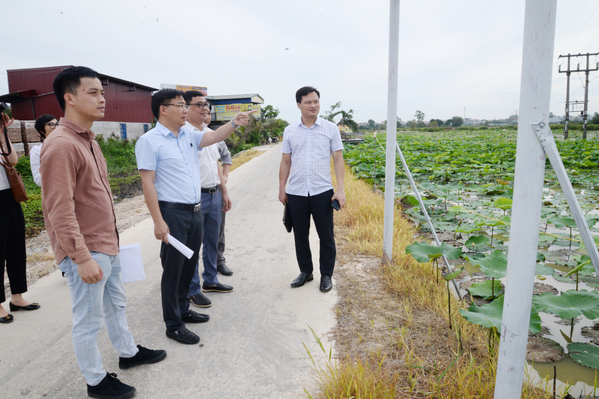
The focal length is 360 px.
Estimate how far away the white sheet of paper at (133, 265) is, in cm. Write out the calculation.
Opposite edges: (127, 244), (133, 281)
Physical size ≈ 22.0 cm
Size in pixels = √((133 − 127)² + (281 − 244)²) = 37 px
Distance from the camera = focal length × physical size / size in pixels = 360 × 22.0 / 37 = 214.1 cm
